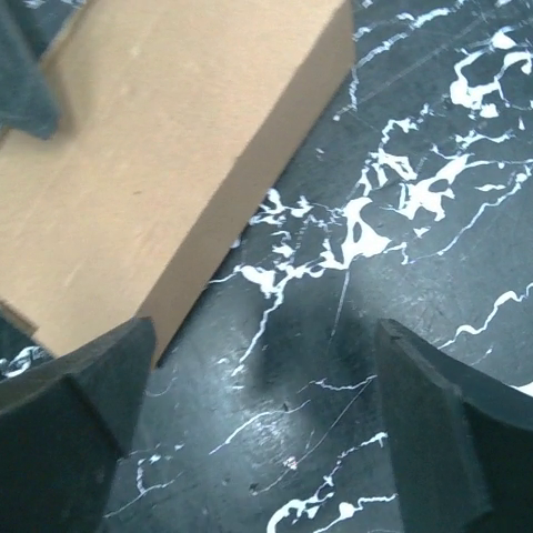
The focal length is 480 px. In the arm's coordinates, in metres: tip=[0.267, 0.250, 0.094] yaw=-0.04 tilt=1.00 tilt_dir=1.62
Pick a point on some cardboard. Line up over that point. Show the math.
Cardboard: pixel (89, 227)
Where the gripper would land: (290, 328)
Error right in the image ≈ -0.073 m
Error up in the image ≈ 0.040 m
Image right, in the arm's axes = (cos(yaw), sin(yaw)) = (cos(-0.04), sin(-0.04)) = (0.999, -0.040)
Image up, in the arm's axes = (-sin(yaw), cos(yaw)) = (0.040, 0.999)
Move = error right × image right + error up × image up = -0.073 × (0.999, -0.040) + 0.040 × (0.040, 0.999) = (-0.071, 0.043) m
Goal = tip + move = (0.267, 0.250) + (-0.071, 0.043) = (0.196, 0.293) m
Distance to move = √((-0.071)² + 0.043²) = 0.083 m
Lined up before the move (within 0.02 m)? 0.083 ≥ 0.02, so no
